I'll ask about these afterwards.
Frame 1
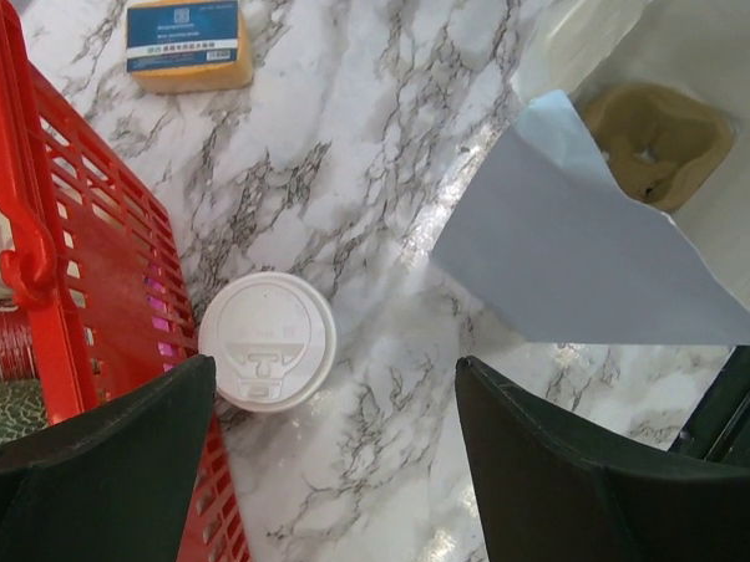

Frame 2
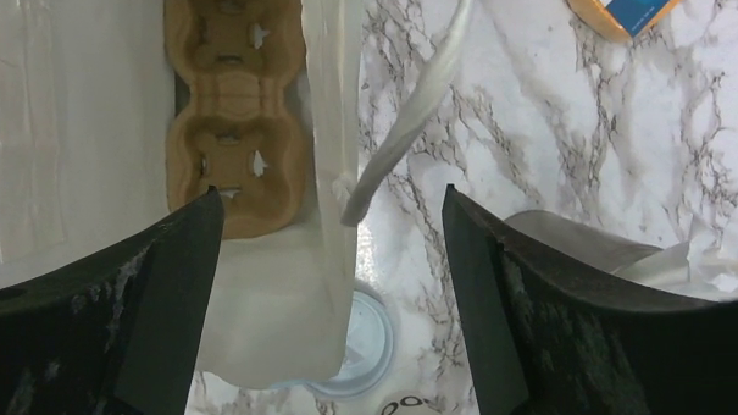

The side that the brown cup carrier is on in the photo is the left.
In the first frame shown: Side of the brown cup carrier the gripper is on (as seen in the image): left
